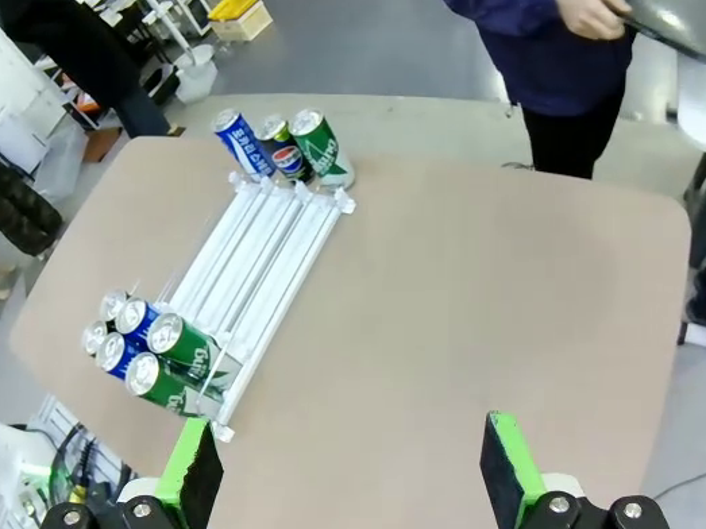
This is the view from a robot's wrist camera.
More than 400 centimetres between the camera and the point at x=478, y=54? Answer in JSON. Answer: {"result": false}
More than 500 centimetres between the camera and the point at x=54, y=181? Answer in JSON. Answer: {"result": false}
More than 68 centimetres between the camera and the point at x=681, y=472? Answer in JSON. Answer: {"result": true}
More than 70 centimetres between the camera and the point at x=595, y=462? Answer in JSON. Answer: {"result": false}
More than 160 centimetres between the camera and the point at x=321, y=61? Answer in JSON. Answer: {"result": true}
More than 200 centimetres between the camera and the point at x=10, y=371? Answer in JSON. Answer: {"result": true}
